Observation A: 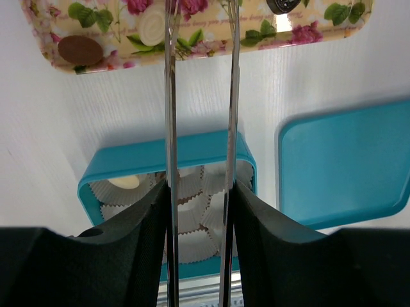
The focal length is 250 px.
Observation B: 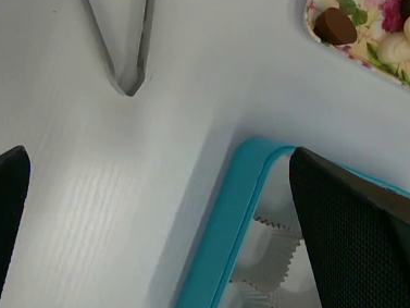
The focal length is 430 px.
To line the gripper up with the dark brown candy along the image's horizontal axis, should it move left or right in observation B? Right.
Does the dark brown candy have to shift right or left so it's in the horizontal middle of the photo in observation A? Right.
